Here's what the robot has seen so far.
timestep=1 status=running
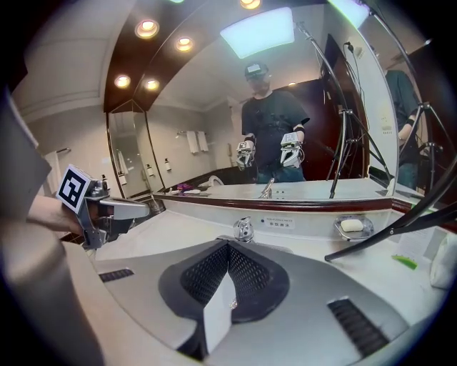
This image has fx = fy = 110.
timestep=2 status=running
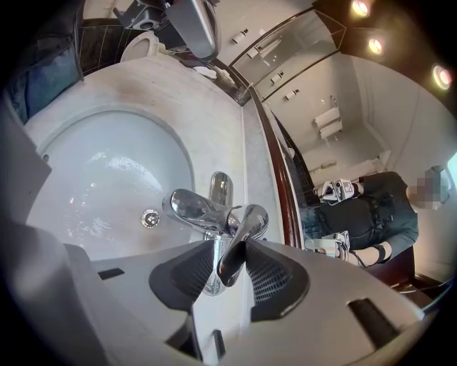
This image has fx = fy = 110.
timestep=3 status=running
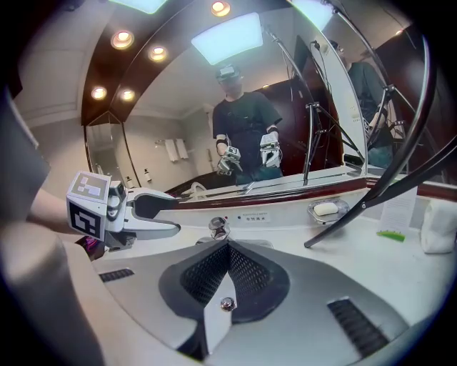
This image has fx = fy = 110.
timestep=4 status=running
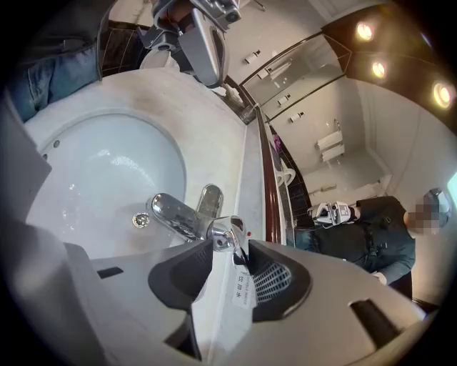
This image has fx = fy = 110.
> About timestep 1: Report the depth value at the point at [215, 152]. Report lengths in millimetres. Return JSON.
{"answer_mm": 2071}
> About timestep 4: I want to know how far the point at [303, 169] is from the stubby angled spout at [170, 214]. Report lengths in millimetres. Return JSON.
{"answer_mm": 1967}
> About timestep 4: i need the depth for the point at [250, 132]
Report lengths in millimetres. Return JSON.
{"answer_mm": 598}
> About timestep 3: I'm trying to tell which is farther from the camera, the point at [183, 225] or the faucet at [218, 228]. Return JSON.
{"answer": "point at [183, 225]"}
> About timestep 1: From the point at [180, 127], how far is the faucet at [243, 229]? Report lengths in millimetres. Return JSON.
{"answer_mm": 1835}
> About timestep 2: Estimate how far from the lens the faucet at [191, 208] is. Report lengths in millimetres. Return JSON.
{"answer_mm": 105}
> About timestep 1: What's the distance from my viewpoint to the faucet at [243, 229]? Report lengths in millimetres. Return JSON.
{"answer_mm": 266}
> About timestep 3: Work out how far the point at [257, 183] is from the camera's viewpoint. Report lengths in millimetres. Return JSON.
{"answer_mm": 839}
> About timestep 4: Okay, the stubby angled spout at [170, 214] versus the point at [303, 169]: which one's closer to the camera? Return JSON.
{"answer": "stubby angled spout at [170, 214]"}
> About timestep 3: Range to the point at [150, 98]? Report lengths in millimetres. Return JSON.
{"answer_mm": 1114}
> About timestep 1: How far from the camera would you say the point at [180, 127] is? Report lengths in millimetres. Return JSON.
{"answer_mm": 1532}
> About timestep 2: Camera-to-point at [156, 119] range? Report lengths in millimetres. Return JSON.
{"answer_mm": 216}
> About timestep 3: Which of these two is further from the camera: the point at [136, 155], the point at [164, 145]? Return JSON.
{"answer": "point at [164, 145]"}
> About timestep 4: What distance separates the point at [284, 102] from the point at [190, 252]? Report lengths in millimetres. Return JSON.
{"answer_mm": 1471}
